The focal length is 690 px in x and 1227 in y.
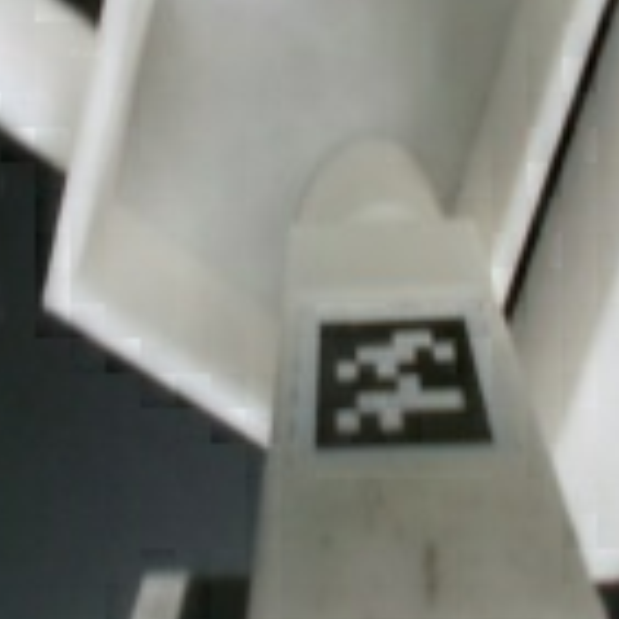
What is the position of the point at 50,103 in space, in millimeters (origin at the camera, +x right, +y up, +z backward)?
(-44, 20, -120)

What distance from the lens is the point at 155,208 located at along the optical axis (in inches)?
5.53

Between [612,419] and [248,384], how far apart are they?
6.6 centimetres

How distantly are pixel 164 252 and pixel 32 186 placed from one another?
28mm

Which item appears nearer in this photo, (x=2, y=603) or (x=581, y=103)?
(x=581, y=103)

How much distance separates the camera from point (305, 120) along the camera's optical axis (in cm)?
13.8

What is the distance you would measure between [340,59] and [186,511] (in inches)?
2.64

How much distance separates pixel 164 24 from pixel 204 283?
0.029 m

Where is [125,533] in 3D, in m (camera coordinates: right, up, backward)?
(-0.041, -0.028, -0.160)

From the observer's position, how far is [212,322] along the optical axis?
5.14 inches

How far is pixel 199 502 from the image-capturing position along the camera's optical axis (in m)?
0.159

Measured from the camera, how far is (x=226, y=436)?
0.510ft

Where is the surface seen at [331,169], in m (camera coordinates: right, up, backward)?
(0.004, 0.016, -0.137)

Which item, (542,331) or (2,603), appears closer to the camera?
(542,331)

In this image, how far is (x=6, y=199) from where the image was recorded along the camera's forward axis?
0.143m

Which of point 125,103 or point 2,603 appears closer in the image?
point 125,103

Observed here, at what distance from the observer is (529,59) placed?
121 mm

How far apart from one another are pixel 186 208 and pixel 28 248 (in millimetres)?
32

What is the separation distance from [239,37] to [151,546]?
6.9 cm

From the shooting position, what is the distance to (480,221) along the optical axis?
0.127 metres

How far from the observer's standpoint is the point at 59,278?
115mm
